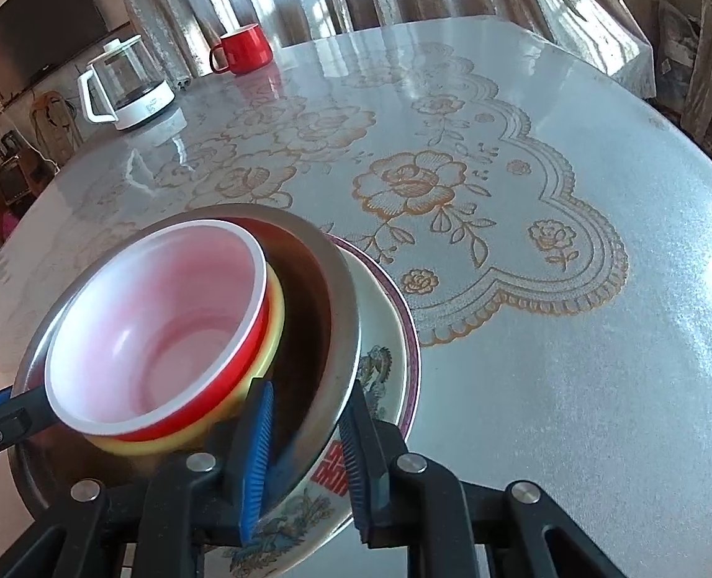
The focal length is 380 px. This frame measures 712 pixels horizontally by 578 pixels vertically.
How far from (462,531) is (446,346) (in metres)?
0.135

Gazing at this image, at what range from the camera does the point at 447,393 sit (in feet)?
0.573

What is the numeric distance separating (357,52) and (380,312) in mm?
567

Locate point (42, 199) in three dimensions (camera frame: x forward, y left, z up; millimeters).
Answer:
(502, 558, 166)

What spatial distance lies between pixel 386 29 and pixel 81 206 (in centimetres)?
65.0

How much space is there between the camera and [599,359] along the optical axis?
0.545 feet

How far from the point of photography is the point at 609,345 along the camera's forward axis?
6.66 inches

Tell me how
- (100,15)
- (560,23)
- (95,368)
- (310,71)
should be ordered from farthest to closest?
(100,15), (560,23), (310,71), (95,368)

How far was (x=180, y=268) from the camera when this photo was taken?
0.180m

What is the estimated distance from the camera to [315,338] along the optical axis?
136 millimetres

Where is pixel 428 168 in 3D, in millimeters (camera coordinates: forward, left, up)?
(295, -60, 97)

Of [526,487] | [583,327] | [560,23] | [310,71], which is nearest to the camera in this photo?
[526,487]

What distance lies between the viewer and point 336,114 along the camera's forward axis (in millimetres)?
398

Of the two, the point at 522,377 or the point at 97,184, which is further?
the point at 97,184

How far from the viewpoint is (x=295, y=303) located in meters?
0.149

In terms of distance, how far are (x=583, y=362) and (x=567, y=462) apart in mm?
53

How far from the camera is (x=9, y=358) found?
0.250 m

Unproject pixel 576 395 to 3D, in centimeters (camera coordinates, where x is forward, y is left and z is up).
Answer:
(15.8, -10.9, -5.1)

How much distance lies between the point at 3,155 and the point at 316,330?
299.3cm

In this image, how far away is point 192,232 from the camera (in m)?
0.170

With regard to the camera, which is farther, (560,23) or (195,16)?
(195,16)

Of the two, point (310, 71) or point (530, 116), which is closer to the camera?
point (530, 116)

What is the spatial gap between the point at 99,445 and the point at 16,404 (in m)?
0.050
